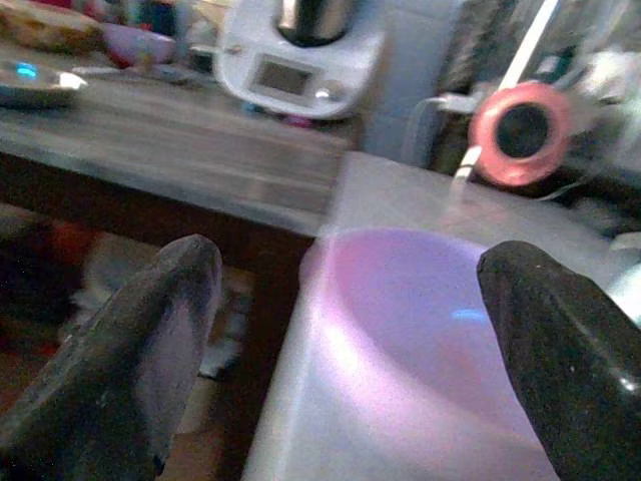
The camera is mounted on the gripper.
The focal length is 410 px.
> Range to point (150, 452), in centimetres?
roughly 6.6 cm
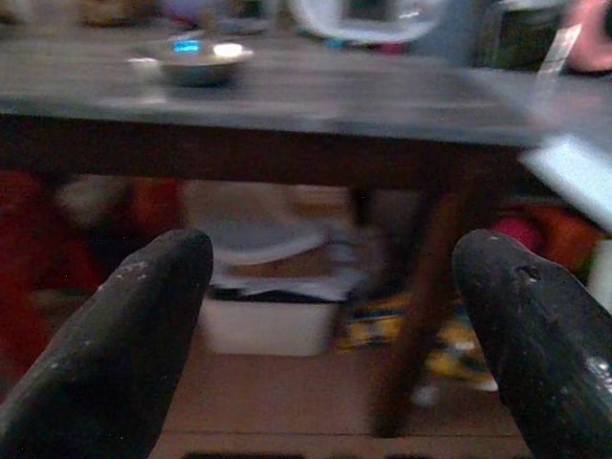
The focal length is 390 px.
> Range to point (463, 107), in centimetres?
roughly 45.7 cm
